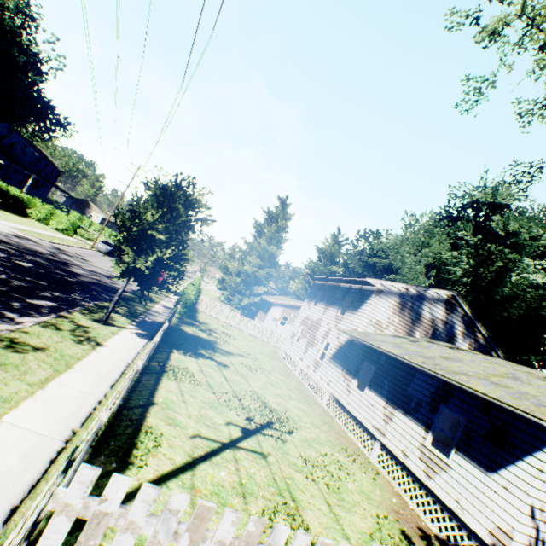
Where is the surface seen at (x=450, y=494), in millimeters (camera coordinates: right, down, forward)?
(5537, 6925, 8539)

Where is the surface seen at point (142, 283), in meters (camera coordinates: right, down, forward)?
(-5.67, 0.46, 11.83)

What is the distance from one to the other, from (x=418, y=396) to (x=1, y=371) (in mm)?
13190

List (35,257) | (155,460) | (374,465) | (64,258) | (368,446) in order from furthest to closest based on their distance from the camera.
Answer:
(64,258), (35,257), (368,446), (374,465), (155,460)

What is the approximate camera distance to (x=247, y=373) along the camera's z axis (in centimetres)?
1534

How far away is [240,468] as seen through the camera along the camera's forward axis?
6.86m

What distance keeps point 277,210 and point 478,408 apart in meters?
51.8

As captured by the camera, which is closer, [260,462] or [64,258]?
[260,462]

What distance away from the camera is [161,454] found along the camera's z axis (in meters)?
6.00

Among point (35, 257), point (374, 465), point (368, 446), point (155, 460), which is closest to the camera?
point (155, 460)

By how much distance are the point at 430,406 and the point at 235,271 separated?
45.8 meters

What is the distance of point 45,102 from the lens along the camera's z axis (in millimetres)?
66938

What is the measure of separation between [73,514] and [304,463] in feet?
25.9

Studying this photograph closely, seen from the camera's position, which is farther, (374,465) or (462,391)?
(374,465)

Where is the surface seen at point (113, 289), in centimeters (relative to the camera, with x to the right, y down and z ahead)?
(-1096, 114, 1870)

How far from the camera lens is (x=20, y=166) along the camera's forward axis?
44562mm

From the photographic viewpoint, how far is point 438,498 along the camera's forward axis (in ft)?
29.0

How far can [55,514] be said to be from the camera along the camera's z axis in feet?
7.87

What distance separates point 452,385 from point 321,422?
20.6 ft

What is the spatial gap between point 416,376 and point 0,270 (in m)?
18.4

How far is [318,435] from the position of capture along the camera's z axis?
11602mm

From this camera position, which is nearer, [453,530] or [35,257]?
[453,530]

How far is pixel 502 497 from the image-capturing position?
745 cm
